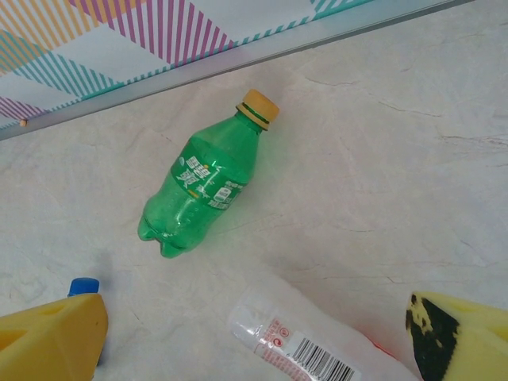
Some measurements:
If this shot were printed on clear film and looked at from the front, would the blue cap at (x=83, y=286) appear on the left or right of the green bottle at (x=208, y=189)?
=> left
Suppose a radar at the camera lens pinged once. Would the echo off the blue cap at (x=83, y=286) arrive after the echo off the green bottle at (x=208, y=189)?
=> yes
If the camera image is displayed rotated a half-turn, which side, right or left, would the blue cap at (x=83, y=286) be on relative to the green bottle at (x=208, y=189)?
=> right
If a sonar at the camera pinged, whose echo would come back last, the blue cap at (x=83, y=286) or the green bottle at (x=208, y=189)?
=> the blue cap
